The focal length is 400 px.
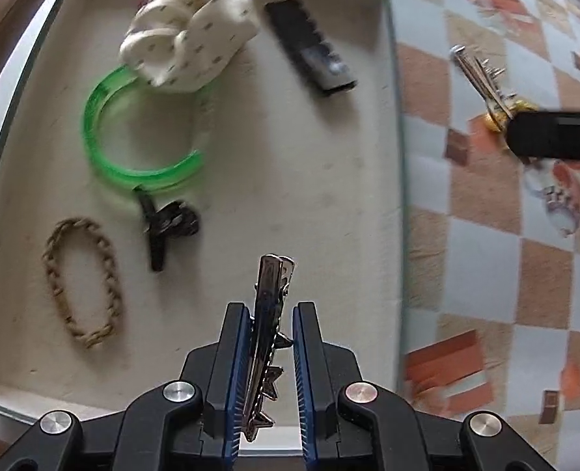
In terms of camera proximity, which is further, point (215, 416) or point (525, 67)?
point (525, 67)

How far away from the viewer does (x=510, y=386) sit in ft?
0.761

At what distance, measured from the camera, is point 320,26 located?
25.0 cm

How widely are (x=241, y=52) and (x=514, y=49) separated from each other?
0.842 ft

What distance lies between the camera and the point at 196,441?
71 millimetres

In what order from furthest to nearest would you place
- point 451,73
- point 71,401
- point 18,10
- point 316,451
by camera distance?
point 18,10 → point 451,73 → point 71,401 → point 316,451

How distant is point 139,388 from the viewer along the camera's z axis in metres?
0.182

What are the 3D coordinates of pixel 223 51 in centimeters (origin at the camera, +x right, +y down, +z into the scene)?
(-3.4, -9.5, 19.0)

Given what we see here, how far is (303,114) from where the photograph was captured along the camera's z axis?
232mm

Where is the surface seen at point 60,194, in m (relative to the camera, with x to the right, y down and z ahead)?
(-0.123, -0.021, 0.191)

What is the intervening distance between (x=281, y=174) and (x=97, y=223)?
0.339ft

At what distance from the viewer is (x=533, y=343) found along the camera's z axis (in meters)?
0.243

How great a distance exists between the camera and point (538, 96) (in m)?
0.295

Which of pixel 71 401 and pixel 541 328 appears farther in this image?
pixel 541 328

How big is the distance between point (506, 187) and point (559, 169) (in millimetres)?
75

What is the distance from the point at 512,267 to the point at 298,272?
6.13 inches

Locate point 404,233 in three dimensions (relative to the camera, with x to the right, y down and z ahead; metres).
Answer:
(0.058, -0.001, 0.199)

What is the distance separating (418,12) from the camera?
0.925 feet

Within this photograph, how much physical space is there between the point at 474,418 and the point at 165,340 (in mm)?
156

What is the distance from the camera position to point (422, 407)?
0.216 m

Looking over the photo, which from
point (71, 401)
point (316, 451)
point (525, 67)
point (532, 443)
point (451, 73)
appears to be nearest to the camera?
point (316, 451)

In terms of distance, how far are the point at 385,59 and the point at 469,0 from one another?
166mm
